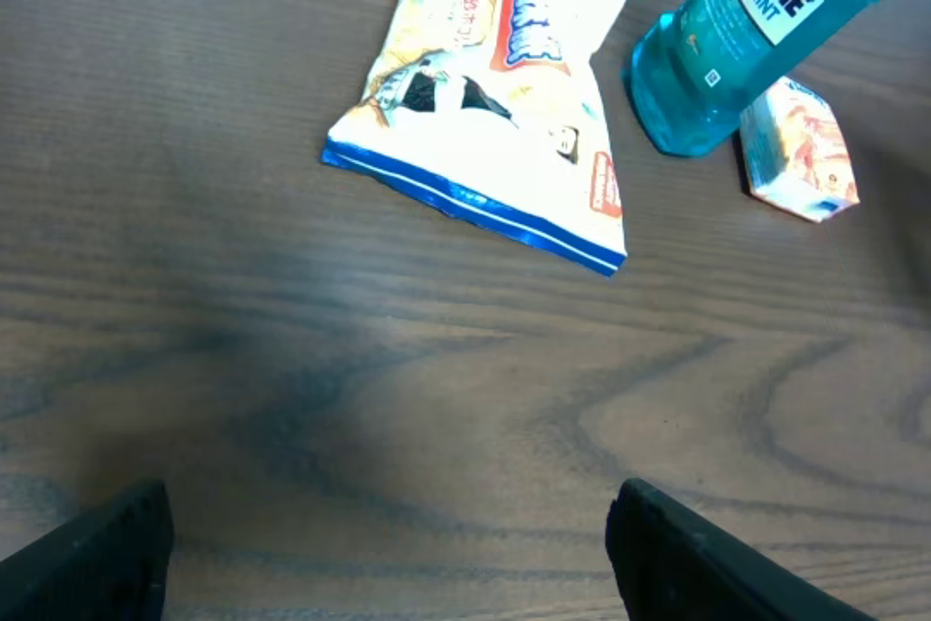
<question>The gripper must shift which way to line up with the bottle, left or right?
[a] right [b] left</question>
<answer>[a] right</answer>
<question>wrist camera vertical offset from the gripper's centerline to the bottle
[a] down by 70 mm [b] up by 70 mm</question>
<answer>[b] up by 70 mm</answer>
<question>Check whether the white label at (780, 25) lies right of the TCP.
[a] Yes [b] No</question>
<answer>[a] Yes</answer>
<question>vertical distance from gripper axis to the white label at (780, 25) (gripper frame)?
[a] up by 78 mm [b] down by 78 mm</question>
<answer>[a] up by 78 mm</answer>
<question>How far does the arm still need to advance before the fingertips are even with the white label at (780, 25)?
[a] 124 mm [b] 196 mm</question>
<answer>[b] 196 mm</answer>
<question>how far in front of the tool tip is the bottle, along the approach
[a] 216 mm [b] 466 mm [c] 147 mm [d] 317 mm</question>
<answer>[a] 216 mm</answer>
